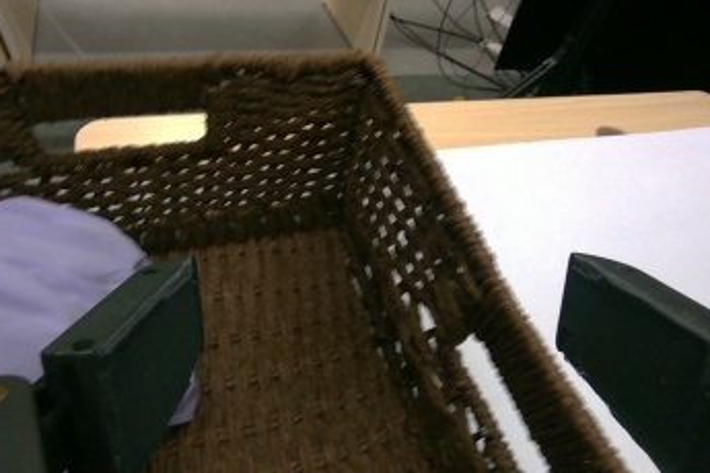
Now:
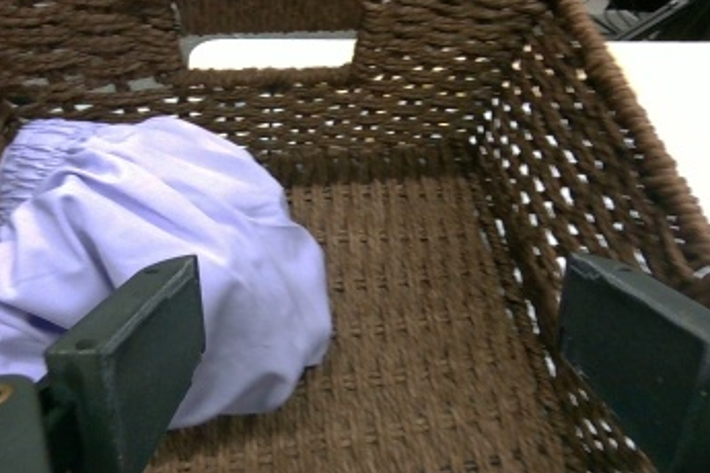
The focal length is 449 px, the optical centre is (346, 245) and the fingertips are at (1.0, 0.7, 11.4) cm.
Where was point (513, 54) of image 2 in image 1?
[352, 120]
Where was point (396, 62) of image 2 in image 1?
[248, 134]
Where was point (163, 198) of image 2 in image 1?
out of view
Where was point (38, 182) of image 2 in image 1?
out of view
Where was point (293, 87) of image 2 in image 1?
[155, 161]
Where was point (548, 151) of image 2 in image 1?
[385, 201]
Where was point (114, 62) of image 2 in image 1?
out of view
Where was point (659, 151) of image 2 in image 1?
[449, 195]
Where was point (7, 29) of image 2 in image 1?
out of view
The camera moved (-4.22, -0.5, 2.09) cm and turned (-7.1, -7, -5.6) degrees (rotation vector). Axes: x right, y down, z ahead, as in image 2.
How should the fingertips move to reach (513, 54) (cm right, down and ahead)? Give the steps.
In image 1: (352, 120)
Lens distortion: small
Corrected for the turn = (352, 120) rotated by (7.1, 7, 5.6) degrees = (424, 60)
Shift in x = 424 - 513 = -89 px
Pixels from centre = 424 - 346 = 78 px
Depth = (focal length * move right - pixels from centre * move ahead) / shift = (449 * (-4.22) - 78 * 2.09) / (-89) = (-1894.78 - 163.02) / (-89) = -2057.8 / (-89) = 23.1 cm
Right of the camera ~ 8.7 cm
Down from the camera ~ -9.9 cm
From the fingertips = (right, down, depth) - fingertips = (8.7, -9.9, 23.1) - (1.0, 0.7, 11.4) = (7.7, -10.6, 11.7) cm
Between the fingers? no
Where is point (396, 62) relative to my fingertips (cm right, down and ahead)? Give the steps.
In image 1: (248, 134)
Lens distortion: small
Corrected for the turn = (248, 134) rotated by (7.1, 7, 5.6) degrees = (316, 69)
Shift in x = 316 - 396 = -80 px
Pixels from centre = 316 - 346 = -30 px
Depth = (focal length * move right - pixels from centre * move ahead) / shift = (449 * (-4.22) - (-30) * 2.09) / (-80) = (-1894.78 - (-62.7)) / (-80) = -1832.08 / (-80) = 22.9 cm
Right of the camera = (x - centre x) * depth / focal length = (396 - 346) * 22.9 / 449 = 2.6 cm
Down from the camera = (y - centre y) * depth / focal length = (62 - 245) * 22.9 / 449 = -9.3 cm
From the fingertips = (right, down, depth) - fingertips = (2.6, -9.3, 22.9) - (1.0, 0.7, 11.4) = (1.6, -10.0, 11.5) cm
Between the fingers? no
